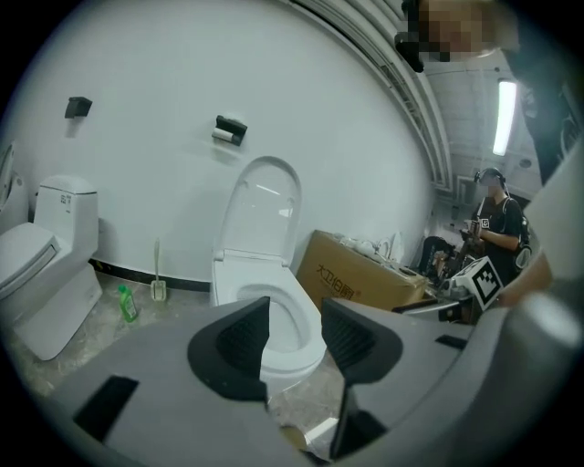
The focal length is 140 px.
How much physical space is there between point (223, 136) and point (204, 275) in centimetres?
85.6

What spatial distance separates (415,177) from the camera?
6.064ft

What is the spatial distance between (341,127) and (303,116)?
0.371 m

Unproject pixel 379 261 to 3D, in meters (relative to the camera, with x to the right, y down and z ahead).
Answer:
(0.514, 0.171, 0.745)

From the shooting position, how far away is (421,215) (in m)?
2.525

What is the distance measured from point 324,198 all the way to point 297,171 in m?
0.313

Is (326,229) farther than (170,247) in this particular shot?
Yes

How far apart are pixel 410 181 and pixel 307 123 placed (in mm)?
2040

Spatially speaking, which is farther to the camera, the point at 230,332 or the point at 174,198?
the point at 174,198

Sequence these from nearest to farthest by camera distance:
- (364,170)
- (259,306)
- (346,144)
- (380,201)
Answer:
1. (259,306)
2. (346,144)
3. (364,170)
4. (380,201)

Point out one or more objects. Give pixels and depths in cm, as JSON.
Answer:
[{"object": "bowl", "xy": [255, 285], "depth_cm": 54.0}]

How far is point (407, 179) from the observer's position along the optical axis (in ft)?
5.586

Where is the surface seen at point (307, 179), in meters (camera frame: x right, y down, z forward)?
(0.097, -0.391, 0.958)

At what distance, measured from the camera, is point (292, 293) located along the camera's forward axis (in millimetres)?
546

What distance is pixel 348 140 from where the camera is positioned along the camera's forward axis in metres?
1.010

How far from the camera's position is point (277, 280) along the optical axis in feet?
1.974

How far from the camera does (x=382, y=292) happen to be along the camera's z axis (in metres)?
0.572

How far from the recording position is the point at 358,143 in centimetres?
106.7
